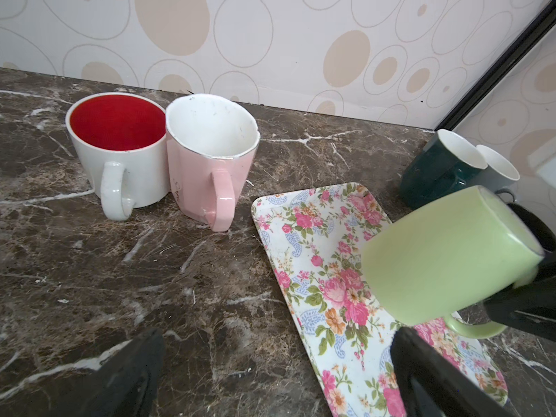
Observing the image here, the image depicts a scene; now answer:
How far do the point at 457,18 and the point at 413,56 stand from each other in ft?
0.311

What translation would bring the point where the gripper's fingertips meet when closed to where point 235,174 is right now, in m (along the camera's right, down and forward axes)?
(-0.038, -0.078, 0.111)

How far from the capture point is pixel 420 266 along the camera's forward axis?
187mm

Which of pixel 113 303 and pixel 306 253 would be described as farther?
pixel 306 253

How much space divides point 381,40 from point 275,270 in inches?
19.70

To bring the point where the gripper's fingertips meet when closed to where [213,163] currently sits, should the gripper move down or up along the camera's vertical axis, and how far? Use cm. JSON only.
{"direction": "up", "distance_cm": 8.4}

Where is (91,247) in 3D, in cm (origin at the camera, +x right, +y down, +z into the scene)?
(-17.9, 3.5, 22.4)

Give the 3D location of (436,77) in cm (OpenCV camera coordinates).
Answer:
(40.3, -31.1, 59.1)

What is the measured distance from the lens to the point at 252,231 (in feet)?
0.956

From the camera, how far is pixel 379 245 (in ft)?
0.715

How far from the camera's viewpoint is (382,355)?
0.817 ft

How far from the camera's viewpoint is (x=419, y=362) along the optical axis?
0.254 ft

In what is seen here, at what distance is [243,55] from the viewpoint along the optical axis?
0.430 m

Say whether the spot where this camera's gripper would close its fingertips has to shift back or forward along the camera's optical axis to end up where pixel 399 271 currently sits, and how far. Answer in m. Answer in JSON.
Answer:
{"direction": "forward", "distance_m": 0.103}

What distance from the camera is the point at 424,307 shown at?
0.639 ft

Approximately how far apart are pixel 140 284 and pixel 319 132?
396mm

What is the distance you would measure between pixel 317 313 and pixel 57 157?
0.337 meters

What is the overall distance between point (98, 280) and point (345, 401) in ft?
0.809

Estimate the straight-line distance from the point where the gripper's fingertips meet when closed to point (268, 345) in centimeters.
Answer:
14.7

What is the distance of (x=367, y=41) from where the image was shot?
476mm

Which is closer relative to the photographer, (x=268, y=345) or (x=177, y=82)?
(x=268, y=345)

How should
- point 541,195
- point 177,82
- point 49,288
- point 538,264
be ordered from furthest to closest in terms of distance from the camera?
1. point 541,195
2. point 177,82
3. point 49,288
4. point 538,264

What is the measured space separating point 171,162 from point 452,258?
238 millimetres

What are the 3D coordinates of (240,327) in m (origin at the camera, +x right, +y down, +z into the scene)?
(-0.036, 0.107, 0.225)

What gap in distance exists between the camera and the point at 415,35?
49.3cm

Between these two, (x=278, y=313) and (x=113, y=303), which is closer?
(x=113, y=303)

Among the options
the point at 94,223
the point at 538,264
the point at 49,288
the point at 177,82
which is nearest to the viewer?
the point at 538,264
